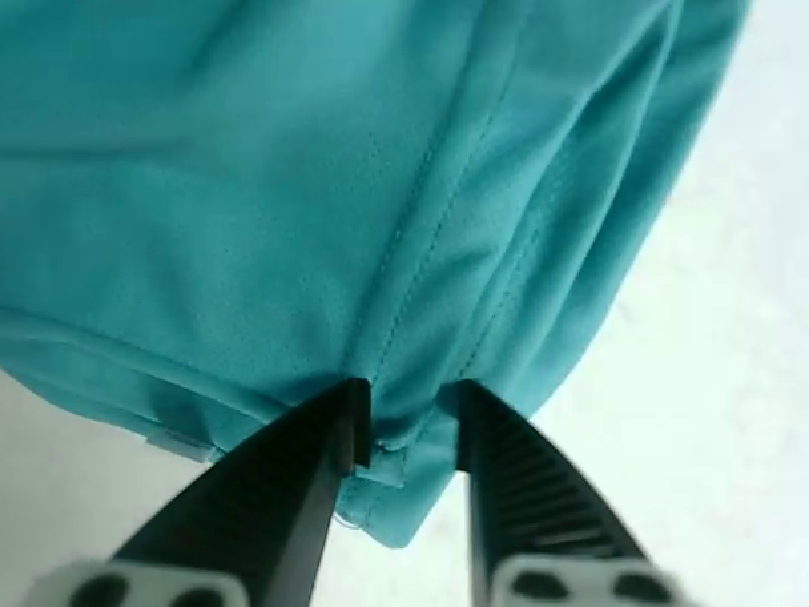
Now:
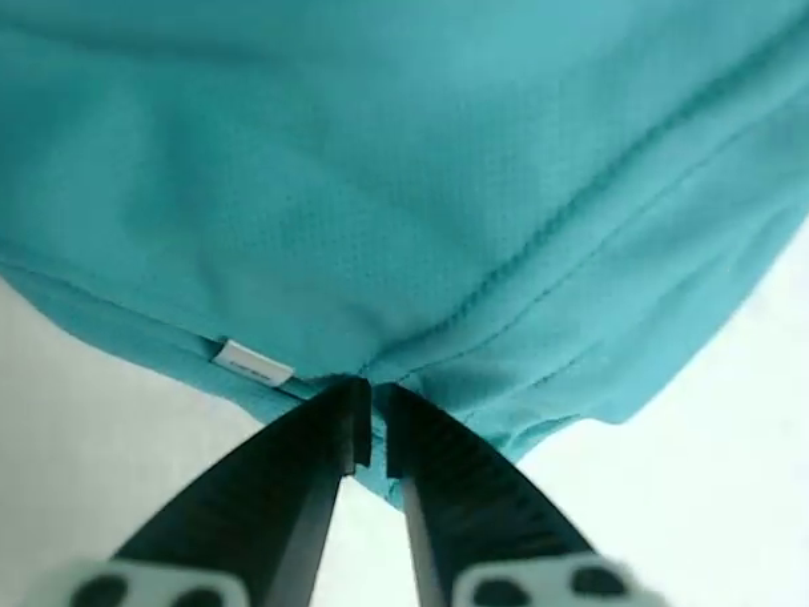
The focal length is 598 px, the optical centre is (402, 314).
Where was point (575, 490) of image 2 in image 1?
hidden
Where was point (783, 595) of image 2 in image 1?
[703, 568]
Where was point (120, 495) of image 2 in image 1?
[117, 534]
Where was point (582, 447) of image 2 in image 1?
hidden
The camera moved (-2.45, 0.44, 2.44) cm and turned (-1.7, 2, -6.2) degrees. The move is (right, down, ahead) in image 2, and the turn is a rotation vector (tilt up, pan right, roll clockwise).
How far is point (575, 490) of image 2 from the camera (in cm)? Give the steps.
Match in image 1: hidden, so can't triangulate
Depth: about 14.1 cm
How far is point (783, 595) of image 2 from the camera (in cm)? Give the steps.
Match in image 1: (703, 568)
Lens distortion: small
Corrected for the turn = (703, 568) rotated by (1.7, -2, 6.2) degrees = (647, 572)
Shift in x = 647 - 783 = -136 px
Pixels from centre = 647 - 402 = 245 px
Depth = (focal length * move right - pixels from centre * move ahead) / shift = (598 * (-2.45) - 245 * 2.44) / (-136) = (-1465.1 - 597.8) / (-136) = -2062.9 / (-136) = 15.2 cm
